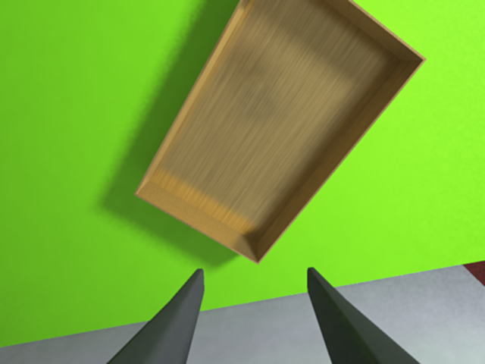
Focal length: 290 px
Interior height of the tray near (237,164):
4.2 cm
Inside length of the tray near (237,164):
26.5 cm
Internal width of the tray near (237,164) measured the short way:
16.1 cm
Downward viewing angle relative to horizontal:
68 deg
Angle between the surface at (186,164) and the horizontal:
0 deg
